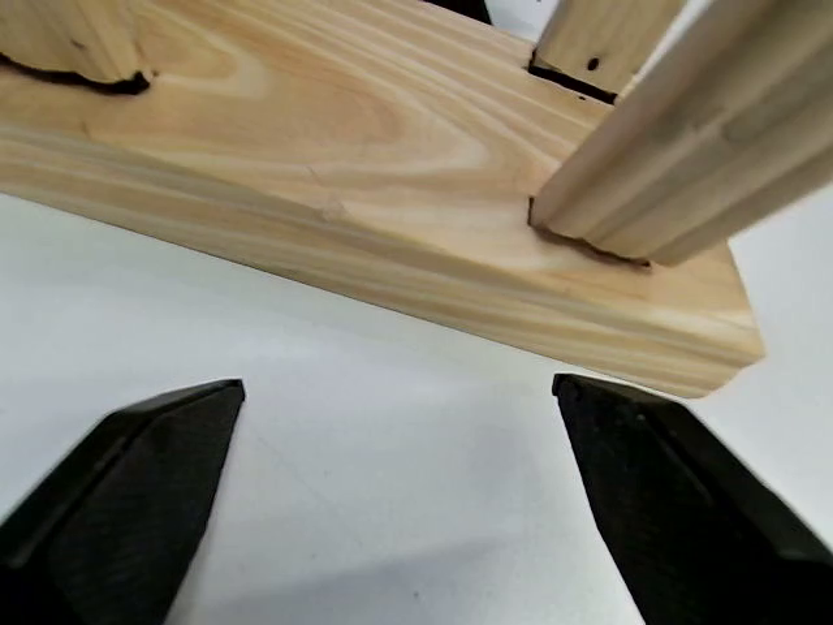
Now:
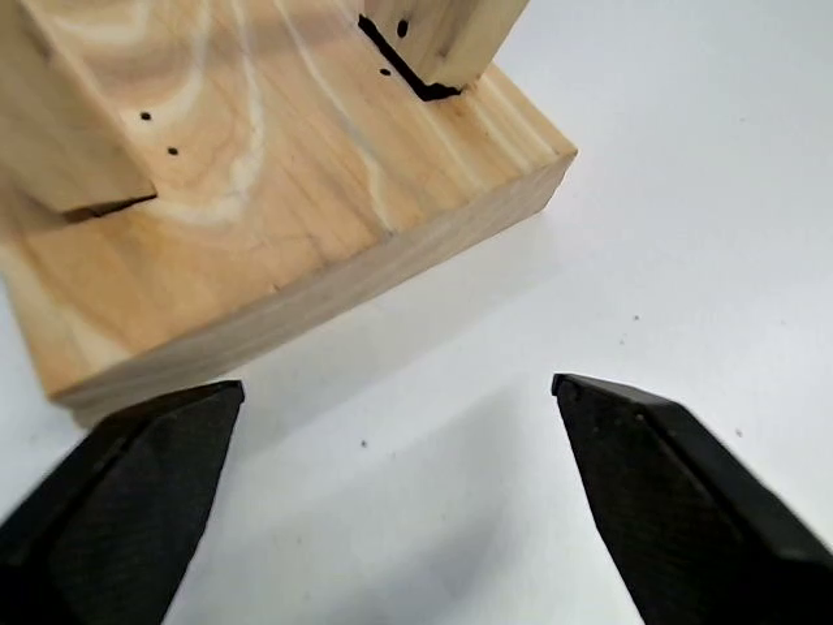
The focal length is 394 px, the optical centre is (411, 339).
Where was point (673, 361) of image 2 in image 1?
out of view
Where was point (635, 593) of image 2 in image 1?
on the gripper
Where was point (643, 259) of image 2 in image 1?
out of view
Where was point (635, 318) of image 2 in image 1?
out of view
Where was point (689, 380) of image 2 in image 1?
out of view
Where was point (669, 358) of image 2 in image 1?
out of view
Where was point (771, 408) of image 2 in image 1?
out of view
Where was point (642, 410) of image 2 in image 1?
on the gripper
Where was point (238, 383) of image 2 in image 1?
on the gripper
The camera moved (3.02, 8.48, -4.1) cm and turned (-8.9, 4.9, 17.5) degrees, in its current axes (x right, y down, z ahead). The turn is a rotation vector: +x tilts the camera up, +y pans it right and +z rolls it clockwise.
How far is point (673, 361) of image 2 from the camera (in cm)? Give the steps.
In image 1: out of view, so can't triangulate
Depth by eye: about 13.9 cm
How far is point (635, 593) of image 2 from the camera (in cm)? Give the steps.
In image 1: it moves with the camera, so can't triangulate
Depth by eye: about 6.8 cm
